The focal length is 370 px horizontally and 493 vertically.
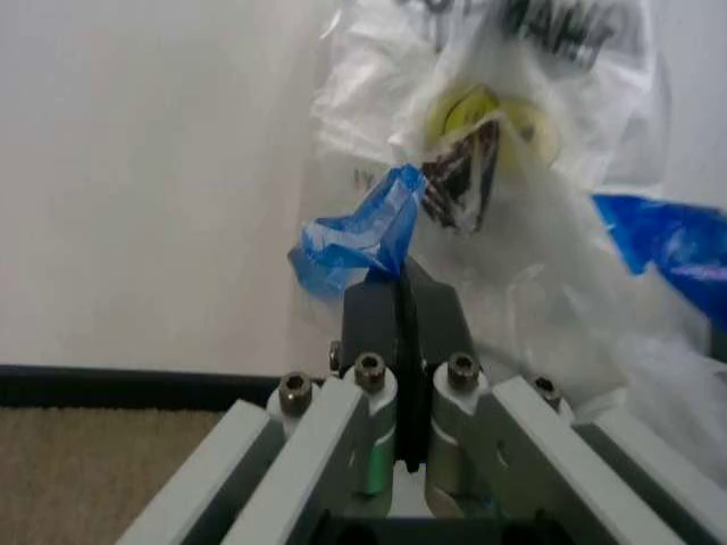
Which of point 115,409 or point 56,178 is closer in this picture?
point 56,178

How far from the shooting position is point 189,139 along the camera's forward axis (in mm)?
372

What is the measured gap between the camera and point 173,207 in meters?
0.398

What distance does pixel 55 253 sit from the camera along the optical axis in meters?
0.397

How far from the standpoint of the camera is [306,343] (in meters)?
0.511

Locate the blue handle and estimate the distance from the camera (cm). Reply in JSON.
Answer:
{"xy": [361, 232], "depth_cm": 13.0}

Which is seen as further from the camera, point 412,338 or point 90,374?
point 90,374

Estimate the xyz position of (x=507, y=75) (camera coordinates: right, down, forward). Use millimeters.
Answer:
(148, -152, 367)

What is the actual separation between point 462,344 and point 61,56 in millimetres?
403

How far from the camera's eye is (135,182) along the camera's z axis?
38.1cm

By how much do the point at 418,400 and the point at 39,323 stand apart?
20.22 inches

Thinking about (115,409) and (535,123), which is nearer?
(535,123)

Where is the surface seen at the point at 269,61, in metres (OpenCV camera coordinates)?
(-0.087, -0.157, 0.356)

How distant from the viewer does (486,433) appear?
0.254 ft

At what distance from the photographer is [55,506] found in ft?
1.330

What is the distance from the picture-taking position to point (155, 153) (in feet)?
1.221

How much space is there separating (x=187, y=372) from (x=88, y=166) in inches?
8.90

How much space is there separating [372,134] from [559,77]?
19.0cm
